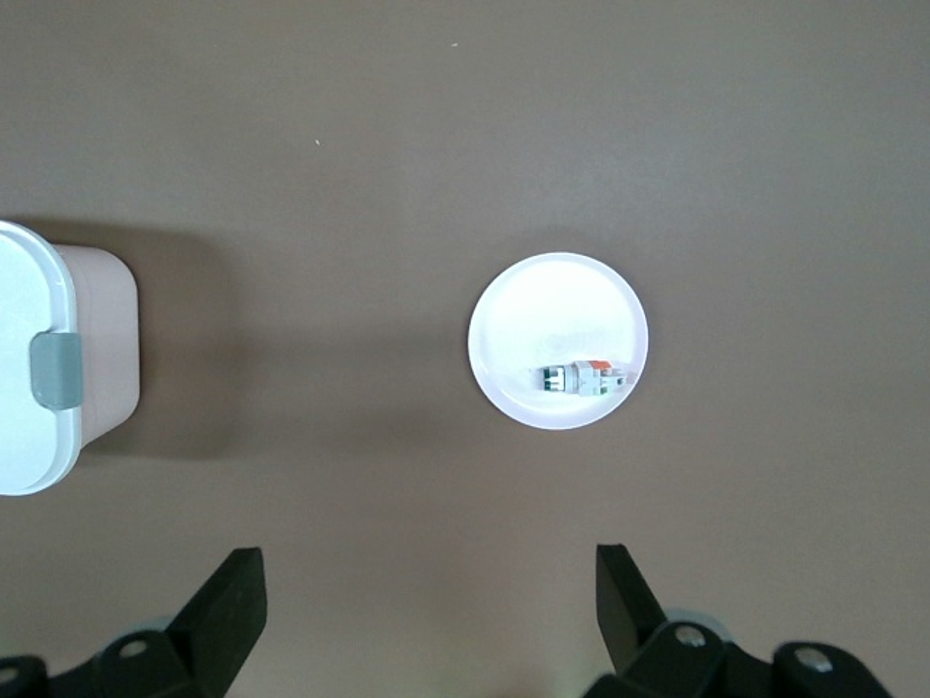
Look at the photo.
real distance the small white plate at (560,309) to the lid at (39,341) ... 468mm.
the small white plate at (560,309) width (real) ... 186mm.
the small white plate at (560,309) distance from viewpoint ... 589mm.
